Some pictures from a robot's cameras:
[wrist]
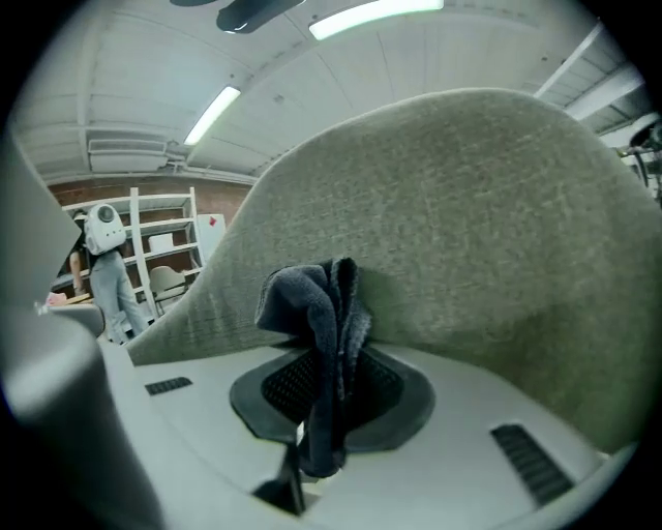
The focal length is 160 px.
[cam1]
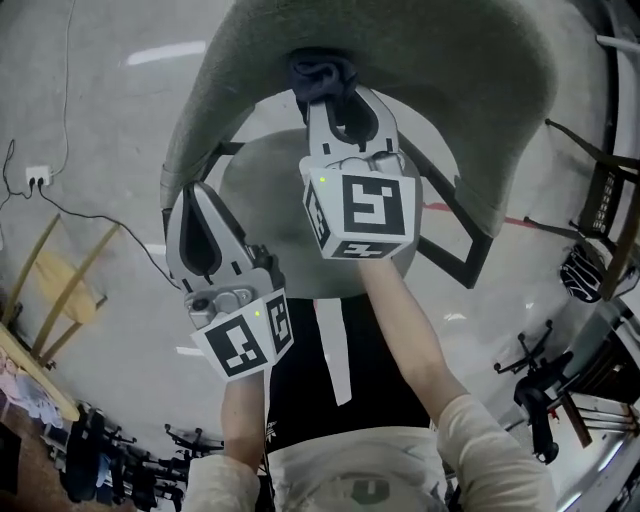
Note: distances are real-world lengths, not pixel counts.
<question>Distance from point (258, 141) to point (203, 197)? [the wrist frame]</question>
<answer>5.5 ft</answer>
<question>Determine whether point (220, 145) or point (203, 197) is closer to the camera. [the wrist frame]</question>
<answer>Point (220, 145)</answer>
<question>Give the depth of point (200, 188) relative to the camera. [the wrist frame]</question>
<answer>8.5 ft</answer>
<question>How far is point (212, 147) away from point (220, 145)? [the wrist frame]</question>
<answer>0.6 ft</answer>
